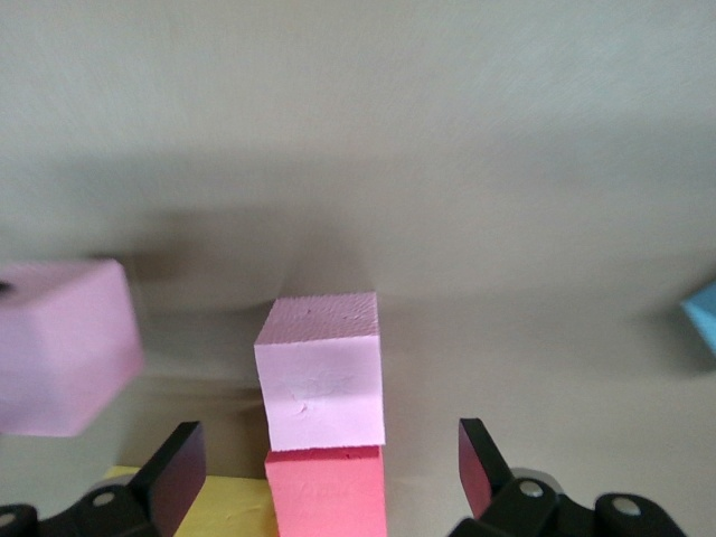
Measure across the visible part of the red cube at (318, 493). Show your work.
Real size ≈ 6.1 cm
Opposite edges: (272, 496), (384, 491)
Size in the image = √((384 − 272)² + (496 − 491)²) = 112 px
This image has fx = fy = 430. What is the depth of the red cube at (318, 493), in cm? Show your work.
Distance = focal length × real size ÷ size in the image = 430 × 6.1 ÷ 112 = 23.4 cm
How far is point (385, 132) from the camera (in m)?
0.23
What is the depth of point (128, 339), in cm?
23.1
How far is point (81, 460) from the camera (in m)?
0.30
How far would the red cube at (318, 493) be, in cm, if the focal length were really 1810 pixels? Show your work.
Distance = focal length × real size ÷ size in the image = 1810 × 6.1 ÷ 112 = 98.6 cm
